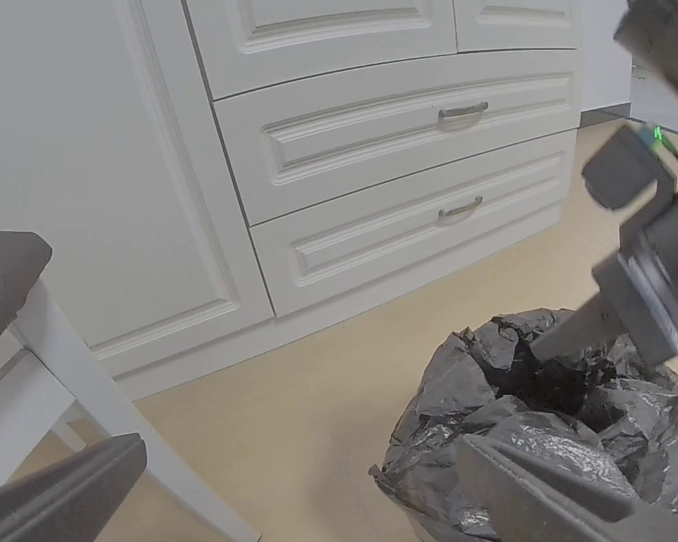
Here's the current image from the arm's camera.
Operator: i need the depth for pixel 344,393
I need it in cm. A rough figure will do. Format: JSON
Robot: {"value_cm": 55}
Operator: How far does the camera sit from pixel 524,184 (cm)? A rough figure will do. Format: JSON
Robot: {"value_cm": 71}
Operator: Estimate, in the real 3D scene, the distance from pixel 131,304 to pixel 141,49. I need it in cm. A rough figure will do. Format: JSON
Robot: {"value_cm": 36}
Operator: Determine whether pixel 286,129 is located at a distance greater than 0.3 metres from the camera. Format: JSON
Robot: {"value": true}
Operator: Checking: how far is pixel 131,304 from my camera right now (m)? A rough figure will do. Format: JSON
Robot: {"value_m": 0.46}
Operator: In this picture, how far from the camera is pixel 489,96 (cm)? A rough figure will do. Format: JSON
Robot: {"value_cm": 56}
